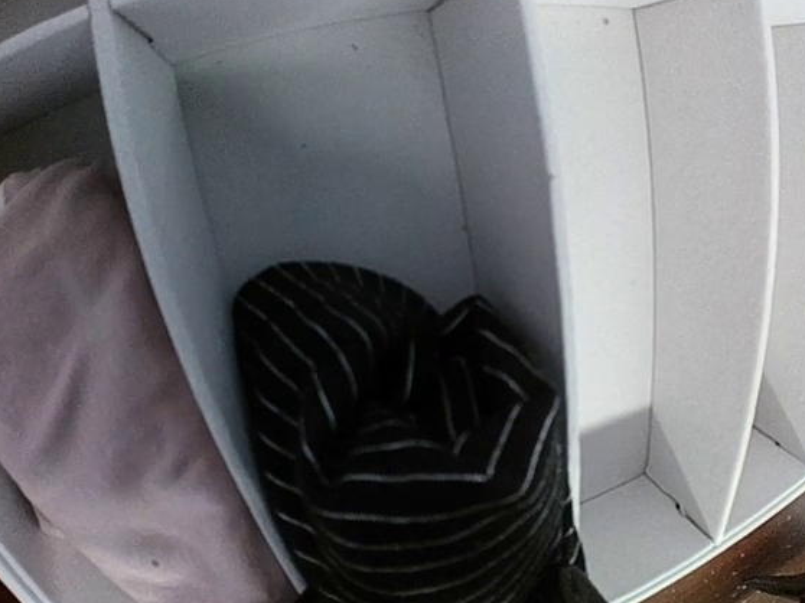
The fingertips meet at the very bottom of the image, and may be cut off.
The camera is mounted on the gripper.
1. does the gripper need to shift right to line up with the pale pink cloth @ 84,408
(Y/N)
N.
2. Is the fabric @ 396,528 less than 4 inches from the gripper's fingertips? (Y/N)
Y.
